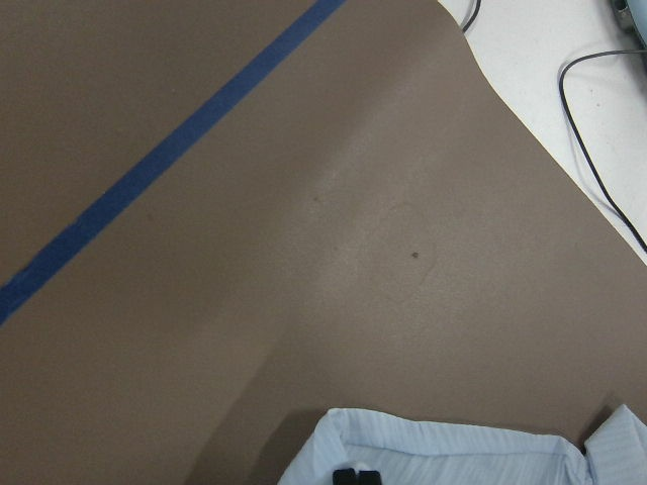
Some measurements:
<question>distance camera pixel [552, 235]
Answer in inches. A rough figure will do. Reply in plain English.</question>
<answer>In camera coordinates, pixel [552, 235] has a depth of 11 inches.</answer>
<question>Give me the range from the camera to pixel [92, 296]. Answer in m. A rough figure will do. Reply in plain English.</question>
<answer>Pixel [92, 296] is at a depth of 0.18 metres.</answer>
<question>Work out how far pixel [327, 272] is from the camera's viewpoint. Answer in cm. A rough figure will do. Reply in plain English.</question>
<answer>From the lens, pixel [327, 272] is about 22 centimetres away.</answer>
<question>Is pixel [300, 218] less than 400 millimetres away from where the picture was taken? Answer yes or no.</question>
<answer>yes</answer>
